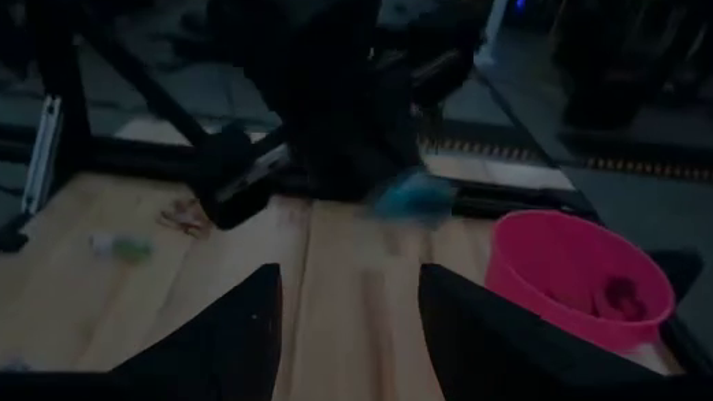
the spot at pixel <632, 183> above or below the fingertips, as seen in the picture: above
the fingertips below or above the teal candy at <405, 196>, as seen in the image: below
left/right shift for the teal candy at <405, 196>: right: 1.3 inches
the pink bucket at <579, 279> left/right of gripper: right
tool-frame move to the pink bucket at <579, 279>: right: 10.1 inches, down: 6.7 inches, forward: 11.6 inches
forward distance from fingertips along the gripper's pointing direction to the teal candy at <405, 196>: 4.1 inches
